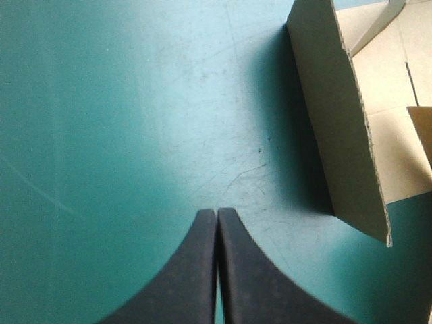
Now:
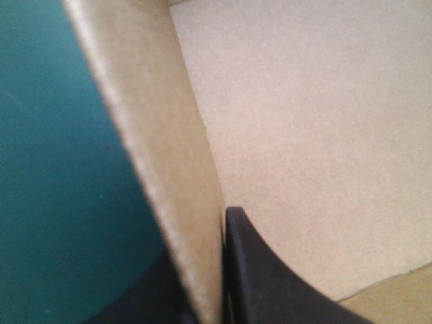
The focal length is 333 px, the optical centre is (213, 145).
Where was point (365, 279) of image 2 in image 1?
out of view
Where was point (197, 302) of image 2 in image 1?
on the gripper
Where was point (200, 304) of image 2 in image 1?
on the gripper
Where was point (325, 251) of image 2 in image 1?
out of view
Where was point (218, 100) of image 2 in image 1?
[423, 27]
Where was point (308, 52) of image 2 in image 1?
out of view
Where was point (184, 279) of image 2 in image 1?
on the gripper
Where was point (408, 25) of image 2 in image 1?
out of view
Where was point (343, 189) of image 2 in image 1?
out of view
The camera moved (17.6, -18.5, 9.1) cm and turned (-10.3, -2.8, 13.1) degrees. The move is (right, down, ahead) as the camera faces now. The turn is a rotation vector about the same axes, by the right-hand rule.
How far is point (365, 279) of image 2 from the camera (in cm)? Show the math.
In image 1: out of view, so can't triangulate
Estimated depth ≈ 21.0 cm
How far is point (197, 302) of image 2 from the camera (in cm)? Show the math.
In image 1: it moves with the camera, so can't triangulate
Estimated depth ≈ 6.7 cm
